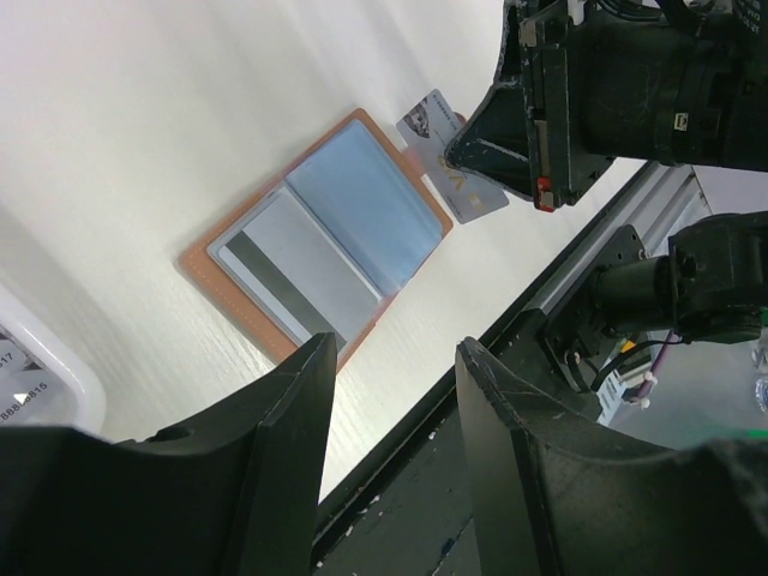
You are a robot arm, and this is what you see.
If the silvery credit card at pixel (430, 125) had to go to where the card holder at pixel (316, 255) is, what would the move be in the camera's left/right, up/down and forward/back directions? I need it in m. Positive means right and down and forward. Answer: [-0.068, +0.086, -0.033]
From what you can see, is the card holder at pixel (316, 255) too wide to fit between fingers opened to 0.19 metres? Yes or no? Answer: No
